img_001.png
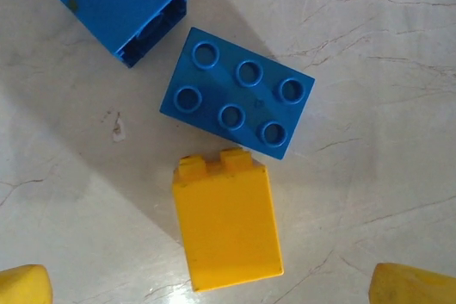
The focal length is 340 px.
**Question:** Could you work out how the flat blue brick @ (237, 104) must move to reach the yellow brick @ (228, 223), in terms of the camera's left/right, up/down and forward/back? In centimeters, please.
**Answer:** 0.4 left, 4.0 down and 0.7 back

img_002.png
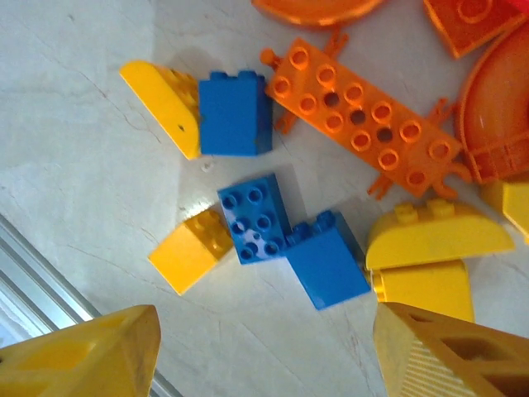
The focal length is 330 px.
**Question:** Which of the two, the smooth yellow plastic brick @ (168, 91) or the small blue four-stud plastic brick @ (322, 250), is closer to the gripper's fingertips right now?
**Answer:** small blue four-stud plastic brick

